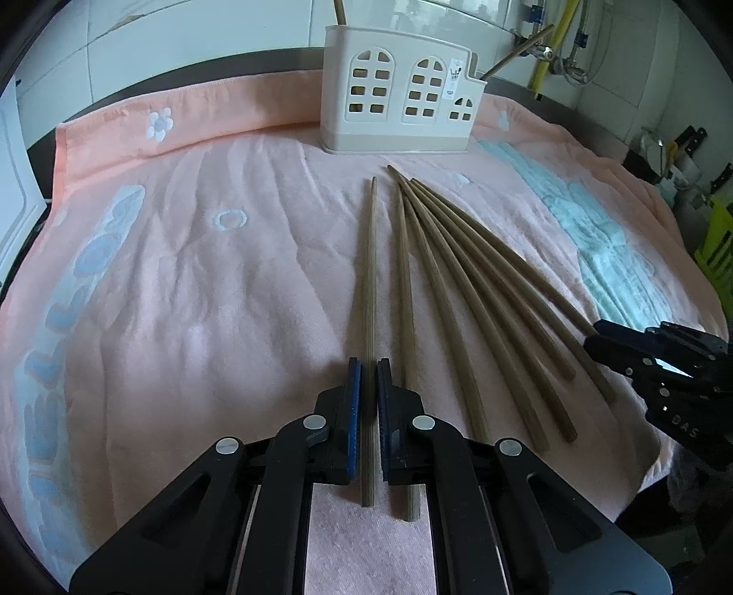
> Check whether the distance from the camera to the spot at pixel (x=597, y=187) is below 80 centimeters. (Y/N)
Y
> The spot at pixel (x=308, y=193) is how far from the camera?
about 21.2 centimeters
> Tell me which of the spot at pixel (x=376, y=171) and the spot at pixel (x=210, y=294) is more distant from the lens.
the spot at pixel (x=376, y=171)
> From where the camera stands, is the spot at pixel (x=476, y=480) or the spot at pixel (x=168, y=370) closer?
the spot at pixel (x=476, y=480)
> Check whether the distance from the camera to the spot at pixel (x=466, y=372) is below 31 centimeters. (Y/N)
Y
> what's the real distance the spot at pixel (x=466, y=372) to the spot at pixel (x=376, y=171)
about 20.1 centimeters
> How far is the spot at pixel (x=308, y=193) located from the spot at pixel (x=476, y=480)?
about 21.6 centimeters
